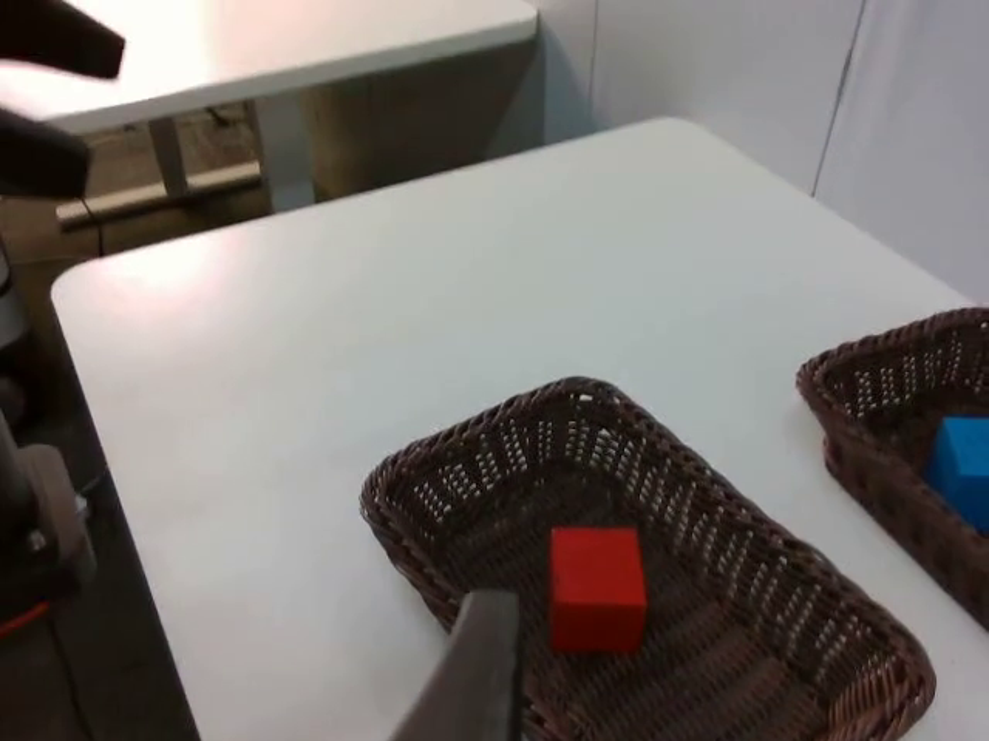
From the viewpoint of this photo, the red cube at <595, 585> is 50.6 cm away.
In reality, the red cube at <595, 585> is 5.1 cm wide.
